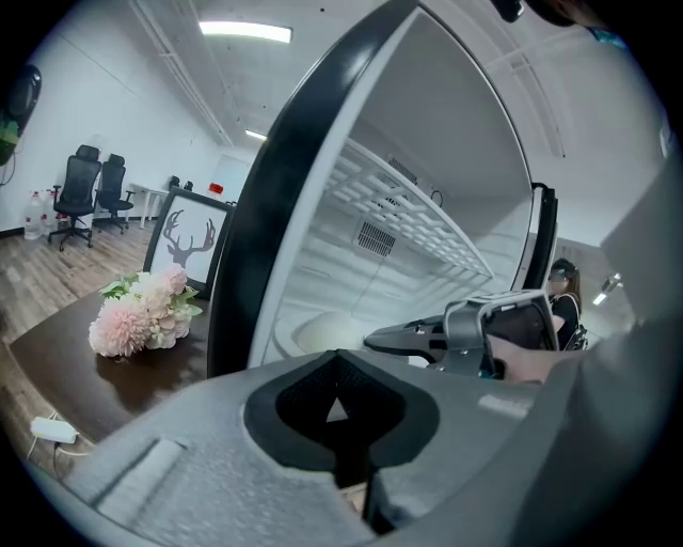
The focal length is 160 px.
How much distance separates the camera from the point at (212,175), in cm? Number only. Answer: 321.0
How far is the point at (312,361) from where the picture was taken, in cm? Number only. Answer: 9.0
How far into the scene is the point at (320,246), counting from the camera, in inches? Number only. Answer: 11.3
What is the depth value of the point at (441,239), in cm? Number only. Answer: 21.8
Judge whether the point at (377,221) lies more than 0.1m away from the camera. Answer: Yep.
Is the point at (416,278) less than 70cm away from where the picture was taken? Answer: Yep.
